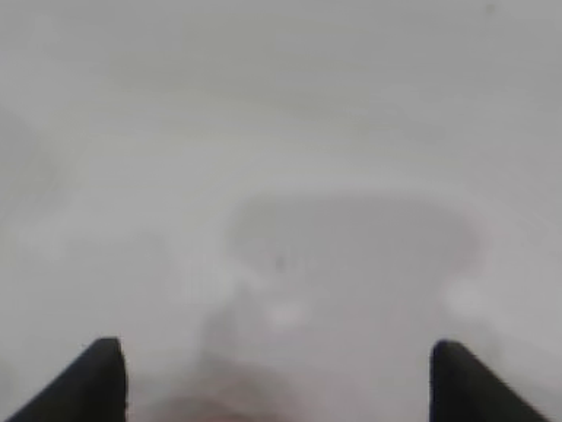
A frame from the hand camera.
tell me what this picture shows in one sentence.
a very blurry close-up of a pale grey, shiny-looking surface with soft darker patches, and two dark gripper tips poking in at the bottom corners.
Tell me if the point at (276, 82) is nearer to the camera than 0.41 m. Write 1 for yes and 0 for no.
1
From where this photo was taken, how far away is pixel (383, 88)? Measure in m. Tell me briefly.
Approximately 0.252 m.
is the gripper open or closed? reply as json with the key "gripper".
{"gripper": "open"}
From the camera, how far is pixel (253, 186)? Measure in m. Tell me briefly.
Roughly 0.252 m from the viewpoint.
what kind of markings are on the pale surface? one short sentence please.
it has soft, blurry grey patches and a few small dark specks.
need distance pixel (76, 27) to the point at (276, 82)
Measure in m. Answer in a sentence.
I get 0.075 m.
